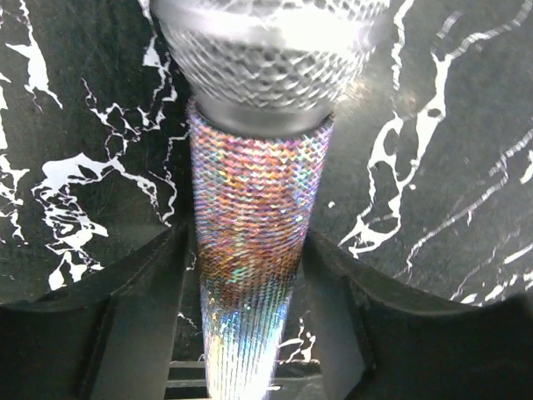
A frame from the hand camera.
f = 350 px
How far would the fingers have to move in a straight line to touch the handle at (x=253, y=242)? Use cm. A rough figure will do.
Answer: 4 centimetres from the fingertips.
